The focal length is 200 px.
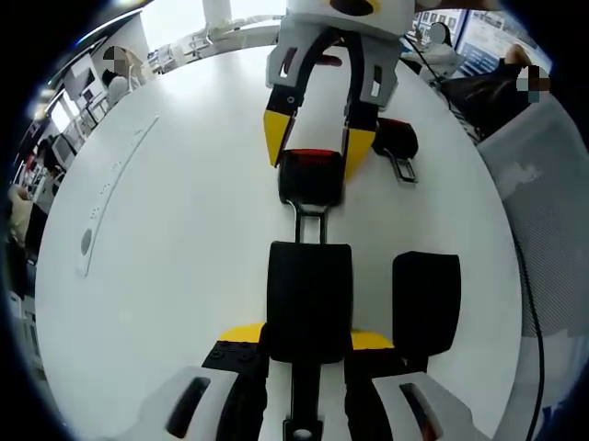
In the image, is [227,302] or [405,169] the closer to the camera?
[227,302]

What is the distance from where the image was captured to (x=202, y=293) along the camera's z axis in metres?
0.13

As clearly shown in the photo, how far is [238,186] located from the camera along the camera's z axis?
0.16 meters

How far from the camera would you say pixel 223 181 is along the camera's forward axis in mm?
166

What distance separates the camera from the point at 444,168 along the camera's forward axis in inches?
7.26

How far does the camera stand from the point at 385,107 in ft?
0.39

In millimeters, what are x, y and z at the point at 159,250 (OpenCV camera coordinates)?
(-130, 14, 141)

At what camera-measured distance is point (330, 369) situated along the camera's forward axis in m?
0.11

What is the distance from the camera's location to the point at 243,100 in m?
0.22

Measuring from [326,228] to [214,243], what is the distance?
89mm

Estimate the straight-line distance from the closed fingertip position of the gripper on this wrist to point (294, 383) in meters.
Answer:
0.05

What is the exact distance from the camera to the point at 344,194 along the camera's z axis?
163 mm

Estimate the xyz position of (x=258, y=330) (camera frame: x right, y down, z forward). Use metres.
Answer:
(-0.025, 0.053, 0.096)

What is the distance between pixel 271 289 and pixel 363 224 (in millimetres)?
90

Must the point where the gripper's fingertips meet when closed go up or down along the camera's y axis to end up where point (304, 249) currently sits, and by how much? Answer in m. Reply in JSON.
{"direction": "up", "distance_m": 0.050}

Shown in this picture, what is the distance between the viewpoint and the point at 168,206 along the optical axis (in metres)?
0.16

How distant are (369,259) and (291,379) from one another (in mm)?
108

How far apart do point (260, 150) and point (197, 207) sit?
84mm

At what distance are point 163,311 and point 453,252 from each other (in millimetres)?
264

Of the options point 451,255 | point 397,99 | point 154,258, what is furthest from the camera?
point 397,99

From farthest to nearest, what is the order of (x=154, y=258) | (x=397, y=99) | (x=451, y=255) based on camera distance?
(x=397, y=99) > (x=154, y=258) > (x=451, y=255)

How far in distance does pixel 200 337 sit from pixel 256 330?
6.1cm

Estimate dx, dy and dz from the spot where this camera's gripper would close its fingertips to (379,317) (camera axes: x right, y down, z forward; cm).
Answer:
(5.2, 0.2, 1.1)

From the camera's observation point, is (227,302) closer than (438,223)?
Yes

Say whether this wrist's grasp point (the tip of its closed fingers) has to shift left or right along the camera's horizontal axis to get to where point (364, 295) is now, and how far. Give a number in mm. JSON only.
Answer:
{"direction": "right", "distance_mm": 41}

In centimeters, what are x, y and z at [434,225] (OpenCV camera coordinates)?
(12.5, -0.9, 15.6)
